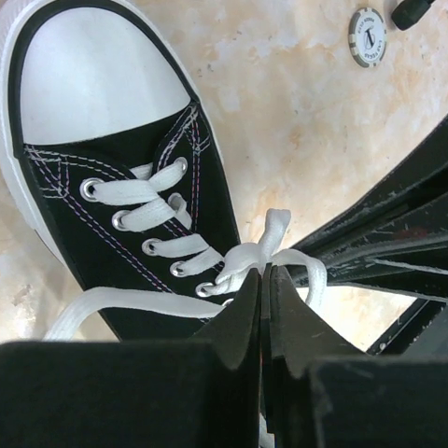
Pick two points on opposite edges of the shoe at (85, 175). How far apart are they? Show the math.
Actual size ≈ 8.7 cm
Edges: (19, 210), (205, 112)
Apparent size = √((205 − 19)² + (210 − 112)²) = 210 px
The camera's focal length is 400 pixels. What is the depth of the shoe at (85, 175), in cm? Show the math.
Distance = focal length × actual size ÷ apparent size = 400 × 8.7 ÷ 210 = 16.6 cm
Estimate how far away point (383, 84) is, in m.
0.31
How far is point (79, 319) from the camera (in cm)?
17.4
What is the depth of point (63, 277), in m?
0.19
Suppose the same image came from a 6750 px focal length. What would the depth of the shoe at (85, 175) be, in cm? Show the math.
Distance = focal length × actual size ÷ apparent size = 6750 × 8.7 ÷ 210 = 279.6 cm
